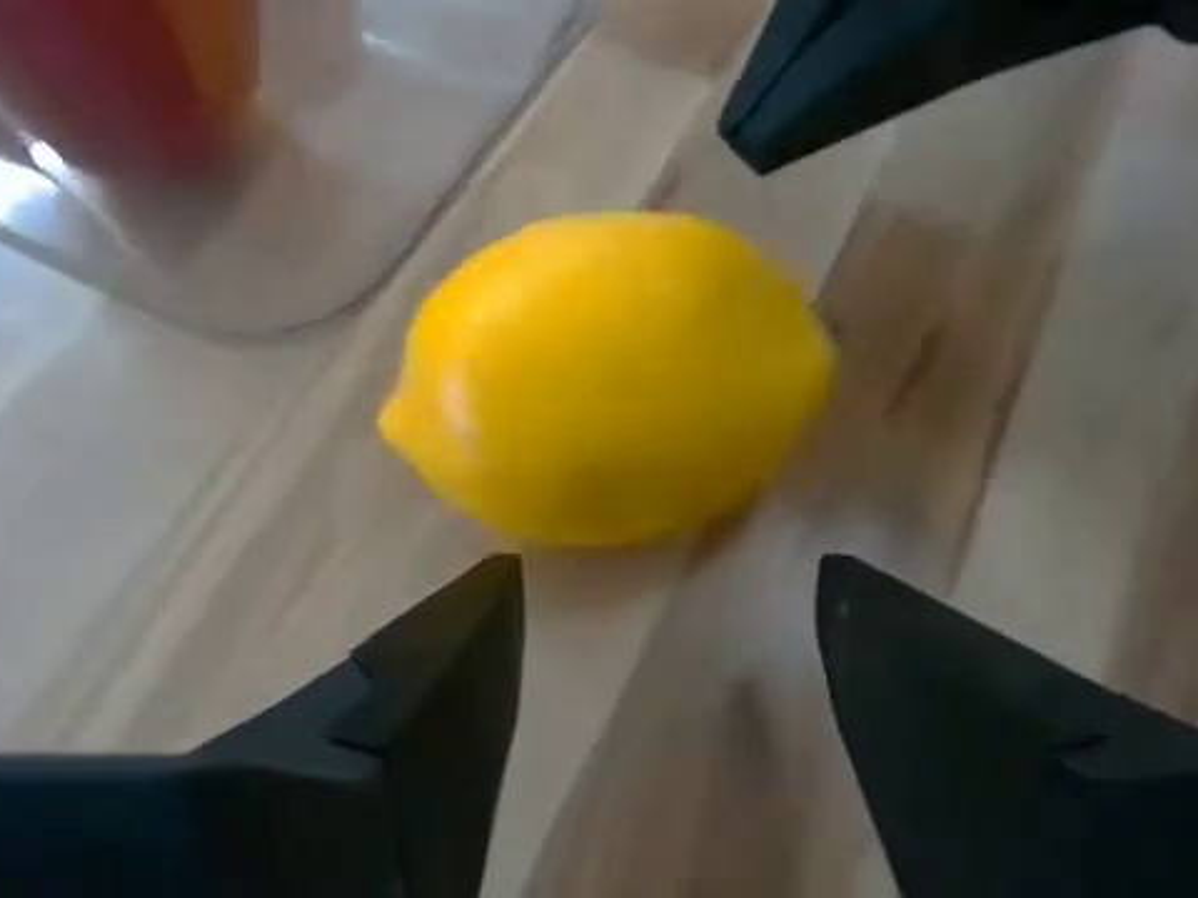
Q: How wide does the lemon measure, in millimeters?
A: Approximately 59 mm.
